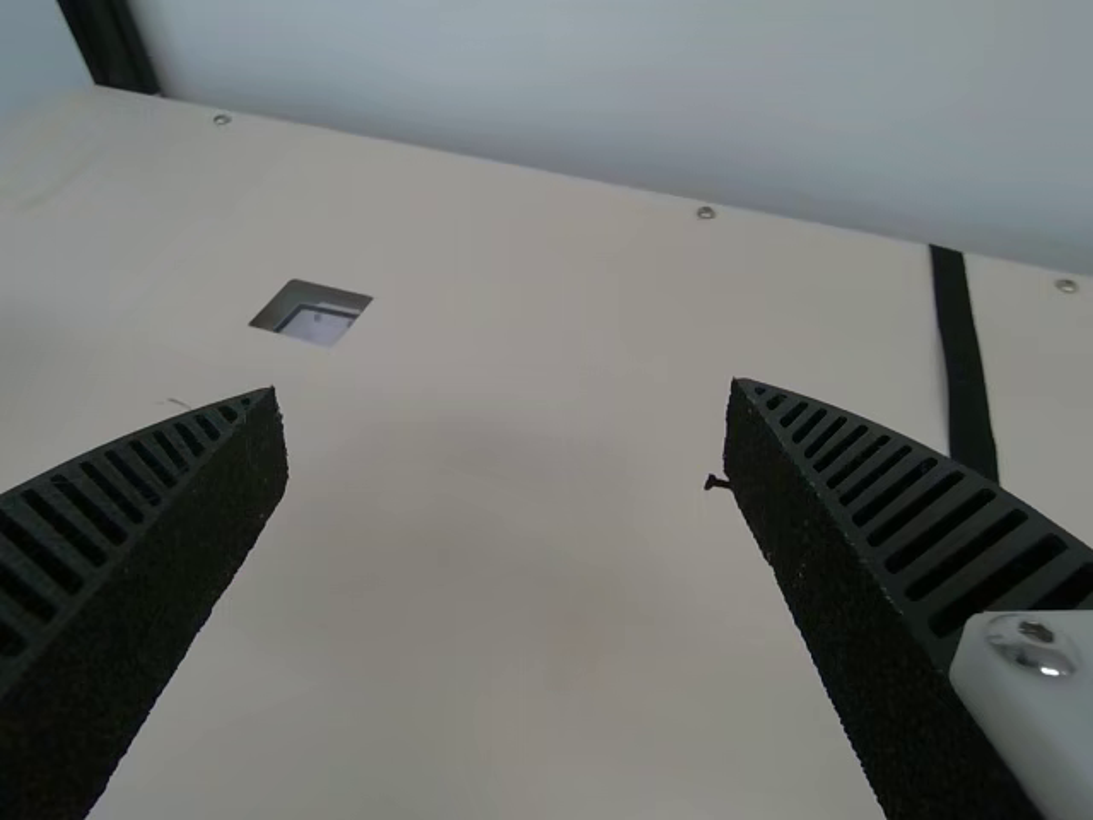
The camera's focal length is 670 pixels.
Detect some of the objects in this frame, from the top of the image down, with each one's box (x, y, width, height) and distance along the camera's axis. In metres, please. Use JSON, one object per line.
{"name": "black strap", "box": [58, 0, 103, 94], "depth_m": 0.626}
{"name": "black strap", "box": [931, 246, 68, 236], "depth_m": 0.373}

